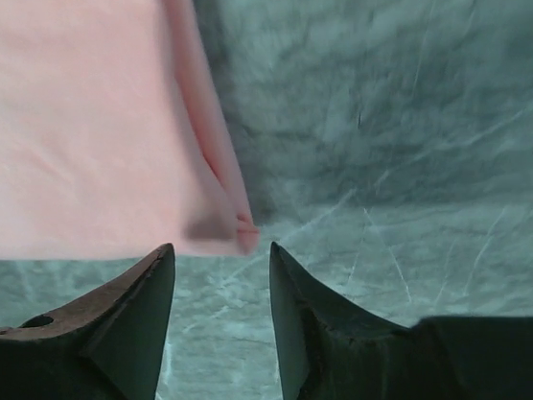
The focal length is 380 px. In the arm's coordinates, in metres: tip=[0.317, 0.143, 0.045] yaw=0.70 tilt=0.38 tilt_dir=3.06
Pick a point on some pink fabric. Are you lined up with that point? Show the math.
Pink fabric: pixel (76, 143)
Spot straight below the gripper: (225, 242)
Error right in the image ≈ -0.061 m
Error up in the image ≈ 0.036 m
Image right, in the arm's axes = (cos(yaw), sin(yaw)) = (cos(0.70), sin(0.70)) = (0.765, 0.644)
Image up, in the arm's axes = (-sin(yaw), cos(yaw)) = (-0.644, 0.765)
Move = error right × image right + error up × image up = -0.061 × (0.765, 0.644) + 0.036 × (-0.644, 0.765) = (-0.070, -0.012) m
Target = tip + move = (0.317, 0.143) + (-0.070, -0.012) = (0.247, 0.131) m
Distance to move = √((-0.070)² + (-0.012)²) = 0.071 m
Lined up (within 0.02 m)? 0.071 ≥ 0.02, so no
